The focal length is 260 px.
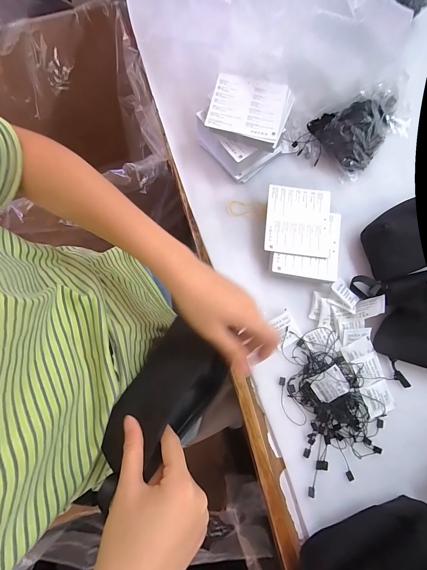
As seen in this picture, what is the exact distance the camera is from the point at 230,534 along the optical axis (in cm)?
46.5

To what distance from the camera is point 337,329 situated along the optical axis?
361 millimetres

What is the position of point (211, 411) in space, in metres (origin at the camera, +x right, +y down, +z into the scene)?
(-0.004, 0.213, 0.443)

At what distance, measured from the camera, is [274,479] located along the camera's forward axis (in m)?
0.34

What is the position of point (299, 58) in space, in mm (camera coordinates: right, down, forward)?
(118, -311, 361)

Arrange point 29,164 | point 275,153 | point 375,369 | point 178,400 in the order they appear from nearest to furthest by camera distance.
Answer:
point 29,164 → point 178,400 → point 375,369 → point 275,153

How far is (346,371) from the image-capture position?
1.166 ft

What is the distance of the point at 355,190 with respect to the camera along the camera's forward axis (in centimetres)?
41.6

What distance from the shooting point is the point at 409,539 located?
0.27m

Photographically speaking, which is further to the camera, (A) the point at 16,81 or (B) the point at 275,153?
(A) the point at 16,81

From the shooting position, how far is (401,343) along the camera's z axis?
0.35 meters

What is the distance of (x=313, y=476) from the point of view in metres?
0.33

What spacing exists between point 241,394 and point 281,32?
0.48m

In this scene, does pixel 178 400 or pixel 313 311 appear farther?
pixel 313 311

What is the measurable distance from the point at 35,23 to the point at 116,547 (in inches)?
42.59

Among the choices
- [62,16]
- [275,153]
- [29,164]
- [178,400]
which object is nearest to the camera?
[29,164]

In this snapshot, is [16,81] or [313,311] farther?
[16,81]

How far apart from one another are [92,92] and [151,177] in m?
0.58

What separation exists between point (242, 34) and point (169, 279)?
385 millimetres

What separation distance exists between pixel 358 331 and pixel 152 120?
0.66 meters

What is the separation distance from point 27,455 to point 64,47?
99.7cm

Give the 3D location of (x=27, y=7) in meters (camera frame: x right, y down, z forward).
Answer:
(-0.491, -0.730, 0.693)

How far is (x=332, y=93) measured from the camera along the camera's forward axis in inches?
15.94
